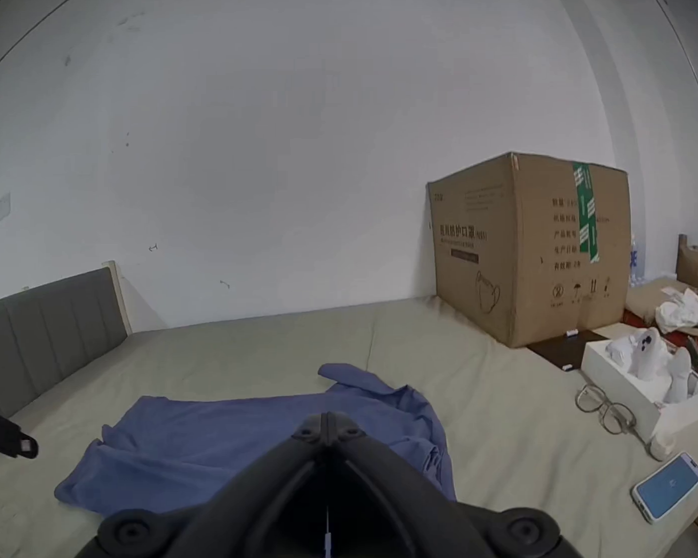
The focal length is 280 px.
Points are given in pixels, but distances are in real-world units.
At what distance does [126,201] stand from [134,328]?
645 mm

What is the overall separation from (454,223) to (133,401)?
3.731ft

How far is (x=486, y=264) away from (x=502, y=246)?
10.9 cm

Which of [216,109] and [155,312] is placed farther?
[155,312]

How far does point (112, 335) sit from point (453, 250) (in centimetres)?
150.2

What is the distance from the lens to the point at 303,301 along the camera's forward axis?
3.966 feet

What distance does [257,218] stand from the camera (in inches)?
44.37

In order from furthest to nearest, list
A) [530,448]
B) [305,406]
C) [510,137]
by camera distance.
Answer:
1. [510,137]
2. [305,406]
3. [530,448]

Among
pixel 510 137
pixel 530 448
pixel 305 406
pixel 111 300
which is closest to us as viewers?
pixel 530 448

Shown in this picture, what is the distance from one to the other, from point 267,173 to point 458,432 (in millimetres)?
1107

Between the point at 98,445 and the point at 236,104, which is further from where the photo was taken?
the point at 236,104

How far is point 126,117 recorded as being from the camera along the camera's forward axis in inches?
37.97

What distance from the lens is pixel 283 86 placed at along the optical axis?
3.379ft

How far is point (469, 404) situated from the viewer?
46.8 cm

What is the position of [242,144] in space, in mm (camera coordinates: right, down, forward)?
(-438, -577, 1064)

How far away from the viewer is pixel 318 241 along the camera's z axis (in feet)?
3.836

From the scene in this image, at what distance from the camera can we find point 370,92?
3.498ft

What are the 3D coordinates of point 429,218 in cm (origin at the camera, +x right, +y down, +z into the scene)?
(34.9, -26.6, 119.1)

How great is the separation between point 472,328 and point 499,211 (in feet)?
1.181

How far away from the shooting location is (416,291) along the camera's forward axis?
1.245 meters

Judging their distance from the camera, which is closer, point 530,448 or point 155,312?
point 530,448

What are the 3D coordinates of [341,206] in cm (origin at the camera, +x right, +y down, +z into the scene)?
(-2.9, -30.0, 115.1)

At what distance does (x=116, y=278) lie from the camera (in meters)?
1.087
